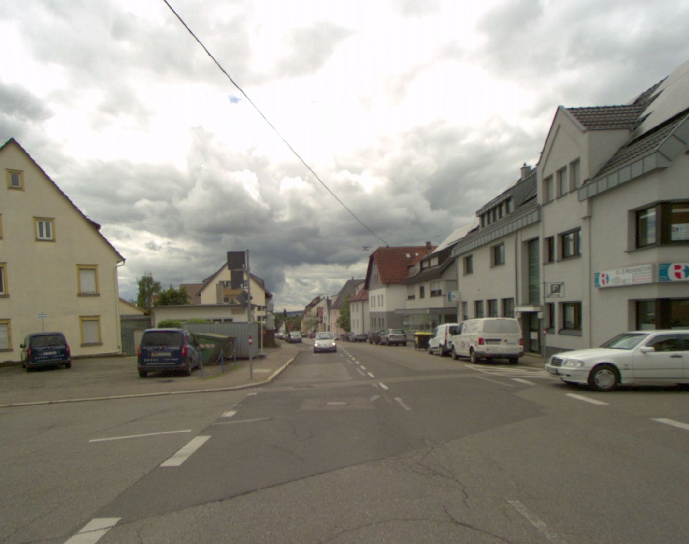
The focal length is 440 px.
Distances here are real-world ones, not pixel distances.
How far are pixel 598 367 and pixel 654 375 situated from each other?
1.18 meters

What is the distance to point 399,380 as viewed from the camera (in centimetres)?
1265

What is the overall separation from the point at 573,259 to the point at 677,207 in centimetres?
464

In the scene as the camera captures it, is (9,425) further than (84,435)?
Yes

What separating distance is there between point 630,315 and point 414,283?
34931mm

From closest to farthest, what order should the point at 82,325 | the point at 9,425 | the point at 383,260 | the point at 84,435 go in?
1. the point at 84,435
2. the point at 9,425
3. the point at 82,325
4. the point at 383,260

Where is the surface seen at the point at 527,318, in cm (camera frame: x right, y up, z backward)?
(950, -260, -2374)

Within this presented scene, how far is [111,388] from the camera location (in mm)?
13077

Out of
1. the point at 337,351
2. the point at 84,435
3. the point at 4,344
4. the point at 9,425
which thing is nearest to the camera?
the point at 84,435

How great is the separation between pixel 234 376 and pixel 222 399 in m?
5.03

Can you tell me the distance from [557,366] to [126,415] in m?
10.2

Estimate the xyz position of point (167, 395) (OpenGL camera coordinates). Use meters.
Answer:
(-4.97, -3.44, -11.60)

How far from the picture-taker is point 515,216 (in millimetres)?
25163

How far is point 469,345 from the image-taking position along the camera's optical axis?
19.1 m

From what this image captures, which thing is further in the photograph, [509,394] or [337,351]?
[337,351]

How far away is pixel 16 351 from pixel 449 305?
1302 inches

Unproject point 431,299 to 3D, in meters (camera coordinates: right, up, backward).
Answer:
(8.49, -2.92, -44.55)

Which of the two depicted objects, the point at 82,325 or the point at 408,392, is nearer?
the point at 408,392

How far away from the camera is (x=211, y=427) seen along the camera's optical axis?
7511 mm

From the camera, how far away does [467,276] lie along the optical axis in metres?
33.1

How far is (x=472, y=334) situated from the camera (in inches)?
748

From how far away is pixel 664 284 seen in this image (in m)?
14.4

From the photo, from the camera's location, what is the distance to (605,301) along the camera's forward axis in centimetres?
1704
